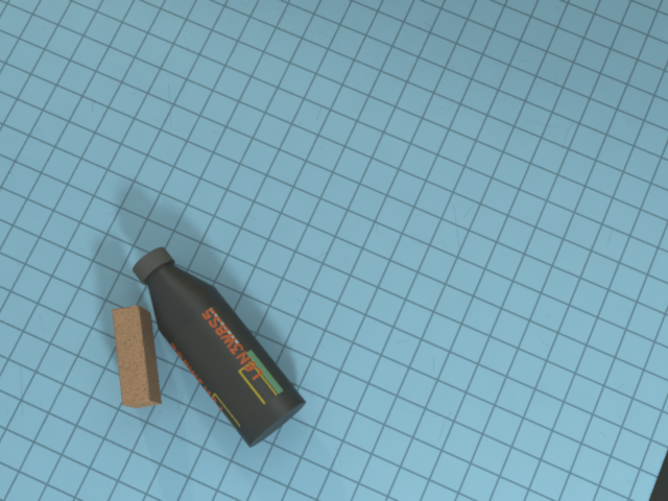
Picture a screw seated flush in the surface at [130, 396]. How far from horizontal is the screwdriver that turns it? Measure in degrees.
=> 90
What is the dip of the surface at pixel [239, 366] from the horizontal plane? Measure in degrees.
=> 12
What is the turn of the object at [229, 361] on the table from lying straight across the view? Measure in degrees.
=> 51
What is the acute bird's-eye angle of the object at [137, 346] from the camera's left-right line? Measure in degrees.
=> 81
